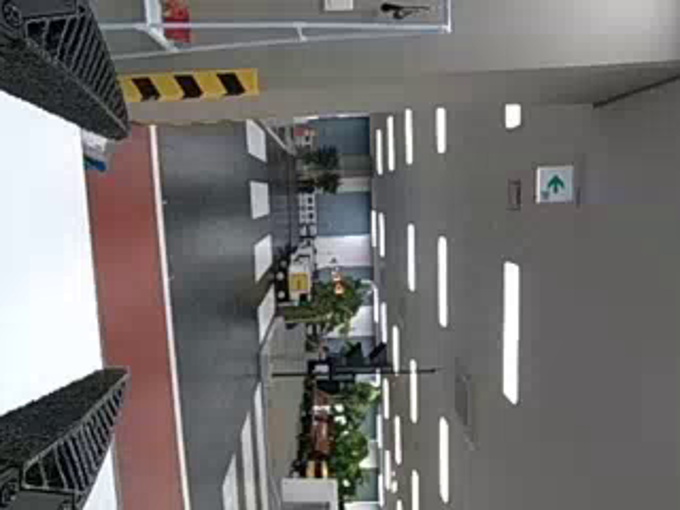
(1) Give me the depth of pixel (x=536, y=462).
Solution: It's 382 cm away.
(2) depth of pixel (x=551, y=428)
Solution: The camera is 355 cm from pixel (x=551, y=428).
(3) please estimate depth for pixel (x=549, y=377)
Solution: 354 cm.
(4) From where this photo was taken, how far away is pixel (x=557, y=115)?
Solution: Around 323 cm.
